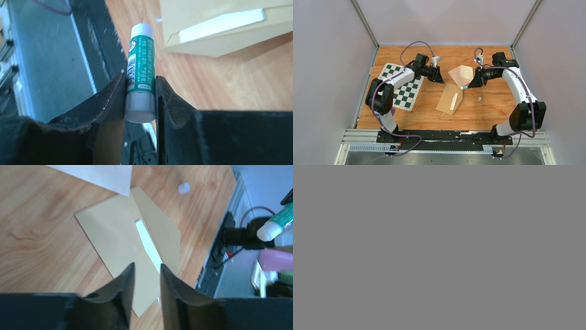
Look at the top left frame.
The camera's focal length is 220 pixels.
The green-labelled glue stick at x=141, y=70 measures 0.02 m across.
